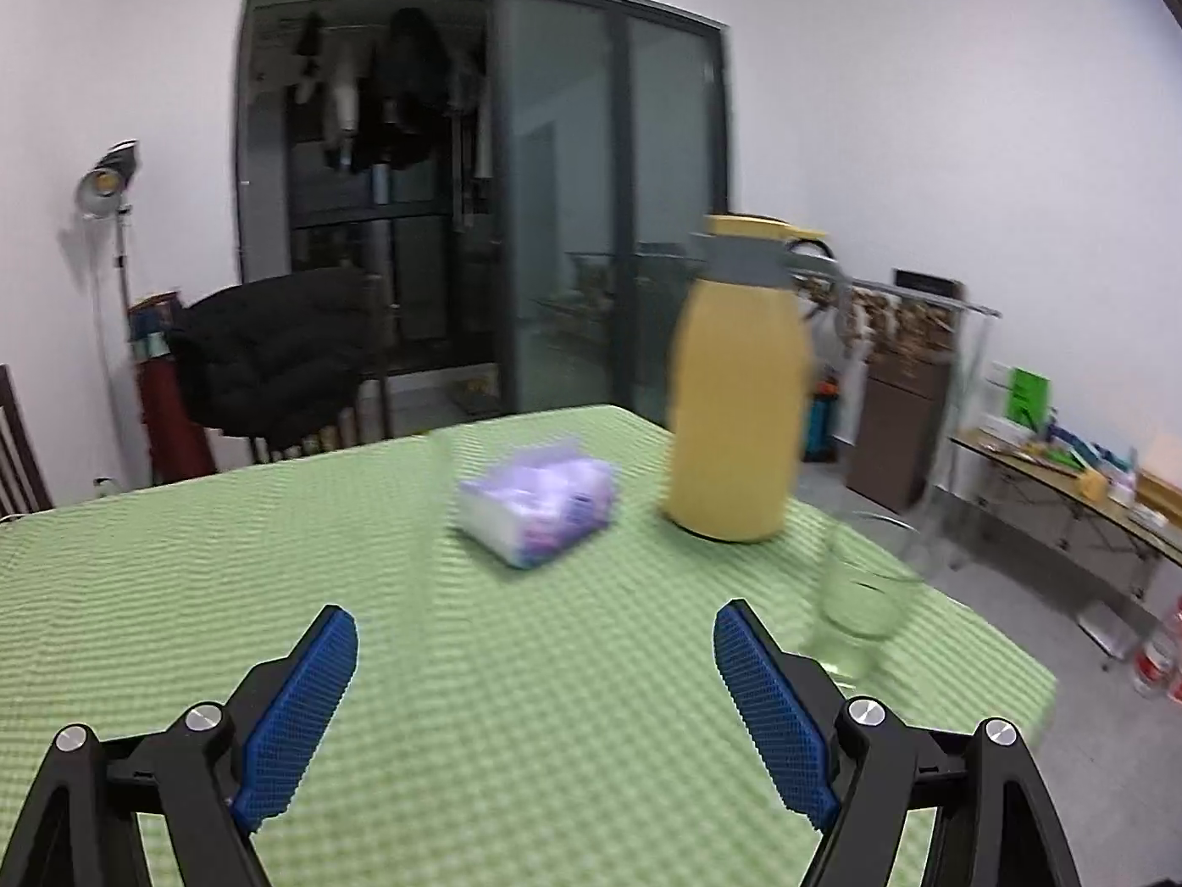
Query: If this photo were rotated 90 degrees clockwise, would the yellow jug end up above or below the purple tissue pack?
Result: below
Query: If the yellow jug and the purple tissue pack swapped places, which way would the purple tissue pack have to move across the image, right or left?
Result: right
